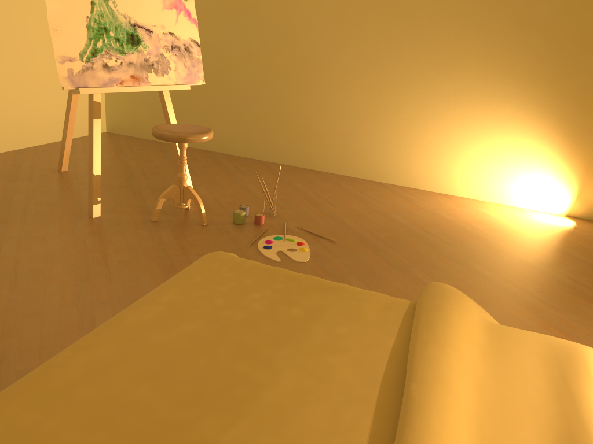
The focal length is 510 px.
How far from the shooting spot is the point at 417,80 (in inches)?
157

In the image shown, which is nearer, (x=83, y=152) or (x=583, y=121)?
(x=583, y=121)

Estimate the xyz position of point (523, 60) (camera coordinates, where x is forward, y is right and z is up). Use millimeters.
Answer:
(3690, 1633, 1163)

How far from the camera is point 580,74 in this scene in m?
3.59

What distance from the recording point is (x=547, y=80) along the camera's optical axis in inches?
145

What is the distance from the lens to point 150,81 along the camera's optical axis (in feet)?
10.5

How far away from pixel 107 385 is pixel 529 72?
3.65 m

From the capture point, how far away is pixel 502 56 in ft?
12.2

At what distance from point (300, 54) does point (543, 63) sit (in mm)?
1851

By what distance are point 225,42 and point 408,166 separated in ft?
6.31

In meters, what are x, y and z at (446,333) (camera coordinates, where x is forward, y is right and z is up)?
(1.23, 0.36, -0.27)

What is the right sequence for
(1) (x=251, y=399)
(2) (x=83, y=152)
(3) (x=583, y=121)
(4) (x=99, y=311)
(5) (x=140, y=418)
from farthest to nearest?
(2) (x=83, y=152) > (3) (x=583, y=121) > (4) (x=99, y=311) > (1) (x=251, y=399) > (5) (x=140, y=418)

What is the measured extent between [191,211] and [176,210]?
10cm

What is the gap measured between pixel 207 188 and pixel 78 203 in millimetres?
904

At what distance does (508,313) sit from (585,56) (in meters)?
2.20

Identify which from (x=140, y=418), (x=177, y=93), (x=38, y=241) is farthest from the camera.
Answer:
(x=177, y=93)

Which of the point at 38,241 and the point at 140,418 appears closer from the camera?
the point at 140,418

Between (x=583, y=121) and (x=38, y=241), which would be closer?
(x=38, y=241)

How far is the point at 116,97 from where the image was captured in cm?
510

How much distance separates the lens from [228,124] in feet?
15.5

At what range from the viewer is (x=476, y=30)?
375cm

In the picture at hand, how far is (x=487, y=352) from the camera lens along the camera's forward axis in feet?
4.22

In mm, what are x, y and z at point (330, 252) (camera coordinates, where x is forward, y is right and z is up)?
(2860, 189, -169)
